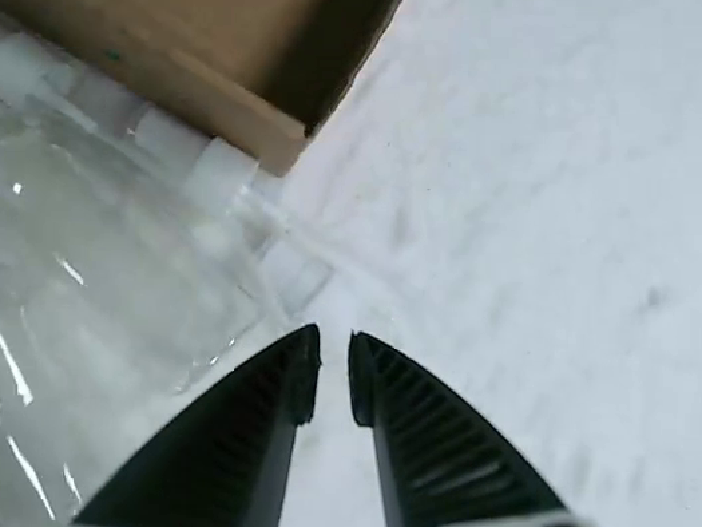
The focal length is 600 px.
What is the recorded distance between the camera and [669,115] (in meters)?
0.271

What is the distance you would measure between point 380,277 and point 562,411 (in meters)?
0.093

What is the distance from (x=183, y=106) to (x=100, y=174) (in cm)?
4.0

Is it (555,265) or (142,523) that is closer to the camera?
(142,523)

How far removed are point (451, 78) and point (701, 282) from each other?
14.3 centimetres

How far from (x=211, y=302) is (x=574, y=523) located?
16.2 cm

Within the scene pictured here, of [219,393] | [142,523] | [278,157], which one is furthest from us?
[278,157]

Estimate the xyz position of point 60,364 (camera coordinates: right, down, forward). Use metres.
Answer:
(-0.096, 0.034, 0.204)

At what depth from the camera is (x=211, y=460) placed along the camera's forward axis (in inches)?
3.83

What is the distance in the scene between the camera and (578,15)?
0.883 feet

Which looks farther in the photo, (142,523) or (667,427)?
(667,427)

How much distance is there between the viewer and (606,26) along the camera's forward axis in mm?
270

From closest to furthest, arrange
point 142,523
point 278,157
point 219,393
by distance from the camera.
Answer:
1. point 142,523
2. point 219,393
3. point 278,157

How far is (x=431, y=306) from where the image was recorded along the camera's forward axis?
0.767 feet

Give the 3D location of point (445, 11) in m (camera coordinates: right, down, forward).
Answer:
(0.040, -0.106, 0.256)

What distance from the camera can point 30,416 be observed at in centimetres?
19.9

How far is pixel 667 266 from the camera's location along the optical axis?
26.0 cm

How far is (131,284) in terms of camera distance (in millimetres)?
213

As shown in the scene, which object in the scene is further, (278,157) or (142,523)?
(278,157)

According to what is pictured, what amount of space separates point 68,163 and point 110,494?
6.14 inches

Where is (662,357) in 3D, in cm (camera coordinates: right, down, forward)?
(13.4, 4.1, 25.4)

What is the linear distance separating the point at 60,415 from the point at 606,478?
0.207 meters

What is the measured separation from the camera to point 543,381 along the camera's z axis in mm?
241
